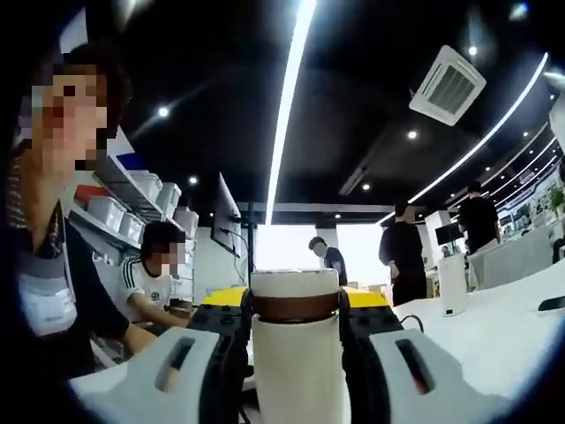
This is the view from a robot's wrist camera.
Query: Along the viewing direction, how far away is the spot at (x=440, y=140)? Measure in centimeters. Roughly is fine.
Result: 233 cm
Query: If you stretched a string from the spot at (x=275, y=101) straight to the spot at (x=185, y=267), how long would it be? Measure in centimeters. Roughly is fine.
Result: 332 cm
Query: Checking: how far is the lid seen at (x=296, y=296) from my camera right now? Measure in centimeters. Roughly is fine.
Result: 10 cm
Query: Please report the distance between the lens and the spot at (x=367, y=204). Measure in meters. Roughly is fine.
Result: 4.43 m
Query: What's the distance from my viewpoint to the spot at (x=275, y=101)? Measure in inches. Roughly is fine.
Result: 79 in
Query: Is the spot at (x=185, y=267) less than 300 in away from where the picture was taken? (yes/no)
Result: yes
